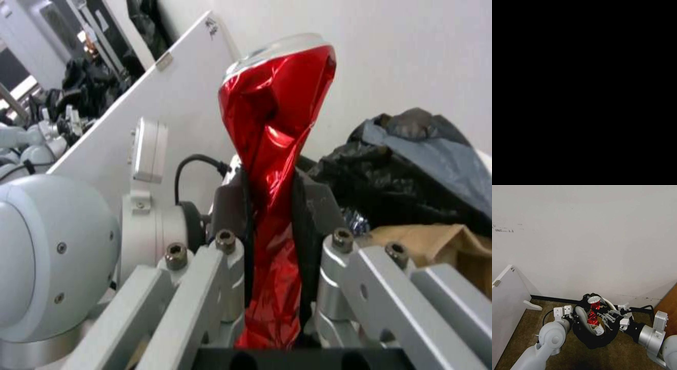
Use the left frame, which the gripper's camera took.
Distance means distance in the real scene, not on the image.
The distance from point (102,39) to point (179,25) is 1.45 meters.
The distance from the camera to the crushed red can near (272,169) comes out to 0.10 meters.
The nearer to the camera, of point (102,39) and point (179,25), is point (179,25).
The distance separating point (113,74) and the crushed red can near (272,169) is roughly 2.31 meters.
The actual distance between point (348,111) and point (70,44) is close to 2.82 meters.
